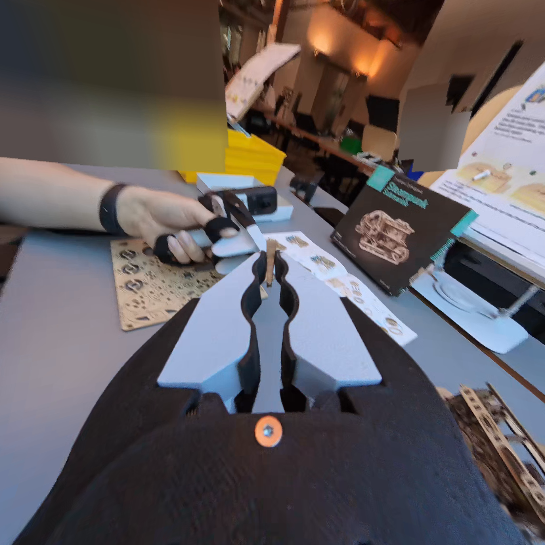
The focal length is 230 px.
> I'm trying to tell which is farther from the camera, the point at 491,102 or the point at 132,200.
The point at 491,102.
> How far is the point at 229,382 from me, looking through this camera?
6.8 centimeters.
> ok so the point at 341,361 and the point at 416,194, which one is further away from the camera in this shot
The point at 416,194.
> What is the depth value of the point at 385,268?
41.9 centimeters.
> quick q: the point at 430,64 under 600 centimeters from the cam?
Yep.
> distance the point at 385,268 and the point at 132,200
41.0 centimeters.
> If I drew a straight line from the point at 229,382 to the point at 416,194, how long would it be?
44.7 centimeters.
